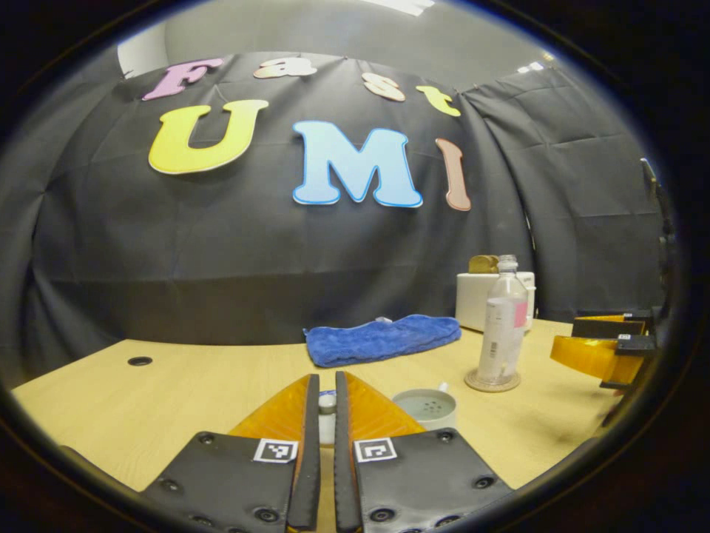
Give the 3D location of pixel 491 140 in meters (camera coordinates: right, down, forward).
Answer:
(0.709, -0.705, 0.875)

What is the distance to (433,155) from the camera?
28.69 inches

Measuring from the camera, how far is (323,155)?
0.58m

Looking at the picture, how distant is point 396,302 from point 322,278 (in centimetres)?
22.8

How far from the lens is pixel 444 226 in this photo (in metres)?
0.72

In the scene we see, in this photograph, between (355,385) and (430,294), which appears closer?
(355,385)

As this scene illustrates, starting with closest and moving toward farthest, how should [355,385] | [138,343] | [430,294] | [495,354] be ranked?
[355,385] → [495,354] → [138,343] → [430,294]

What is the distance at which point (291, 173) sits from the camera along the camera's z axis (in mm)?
554

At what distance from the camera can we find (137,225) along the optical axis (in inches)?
15.71

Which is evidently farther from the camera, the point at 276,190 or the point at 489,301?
the point at 276,190

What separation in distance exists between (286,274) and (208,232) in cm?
22.5

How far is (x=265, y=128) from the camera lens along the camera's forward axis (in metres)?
0.53

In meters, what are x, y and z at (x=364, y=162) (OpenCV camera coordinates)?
(0.035, -0.339, 0.624)

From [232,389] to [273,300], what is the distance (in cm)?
27.9

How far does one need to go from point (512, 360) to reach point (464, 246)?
1.828 feet

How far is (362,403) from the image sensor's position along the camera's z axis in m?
0.10

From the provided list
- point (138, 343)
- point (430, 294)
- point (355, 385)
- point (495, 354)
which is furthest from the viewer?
point (430, 294)

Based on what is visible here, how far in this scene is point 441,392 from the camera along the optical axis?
0.598 feet

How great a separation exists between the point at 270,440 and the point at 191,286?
1.767ft

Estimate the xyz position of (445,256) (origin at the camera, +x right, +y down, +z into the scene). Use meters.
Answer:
(0.291, -0.037, 0.717)

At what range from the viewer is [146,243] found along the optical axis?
41.2cm

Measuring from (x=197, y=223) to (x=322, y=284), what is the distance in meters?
0.36

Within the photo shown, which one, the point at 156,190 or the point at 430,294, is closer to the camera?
the point at 156,190
